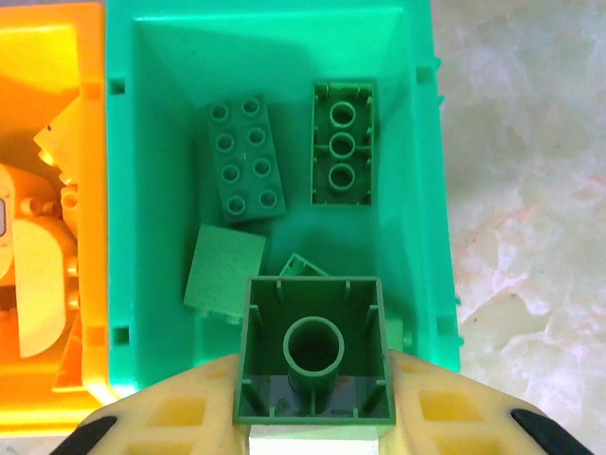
The image puts the green bin @ column 142, row 190 at a depth of 14 cm.
In this photo, of the square green lego @ column 314, row 351 and pixel column 199, row 391, the more distant one is the square green lego @ column 314, row 351.
Pixel column 190, row 356 and pixel column 199, row 391 sit about 12 cm from each other.
Of pixel column 47, row 27 and pixel column 257, row 123, the camera is farther from pixel column 257, row 123.
Pixel column 175, row 131 sits 17 cm from the camera.
From the lens, pixel column 190, row 356 is about 19 cm away.
Measured from the camera, pixel column 175, row 247 is 17 cm away.
The depth of pixel column 355, row 423 is 7 cm.
